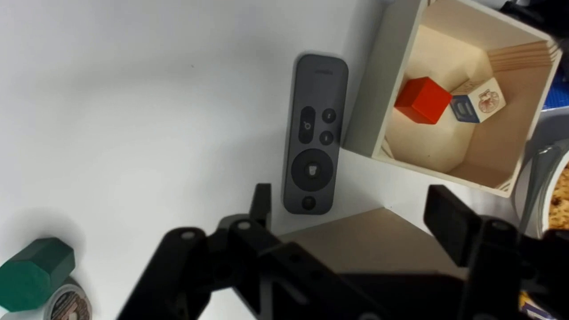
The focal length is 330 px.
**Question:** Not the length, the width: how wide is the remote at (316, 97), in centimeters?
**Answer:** 4.7 centimeters

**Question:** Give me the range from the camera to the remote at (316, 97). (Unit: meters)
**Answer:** 0.282 meters

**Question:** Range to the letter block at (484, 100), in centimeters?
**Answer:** 28.5 centimeters

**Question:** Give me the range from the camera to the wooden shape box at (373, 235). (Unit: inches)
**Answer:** 10.3 inches

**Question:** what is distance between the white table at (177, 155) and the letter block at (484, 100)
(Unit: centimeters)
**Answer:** 27.0 centimeters

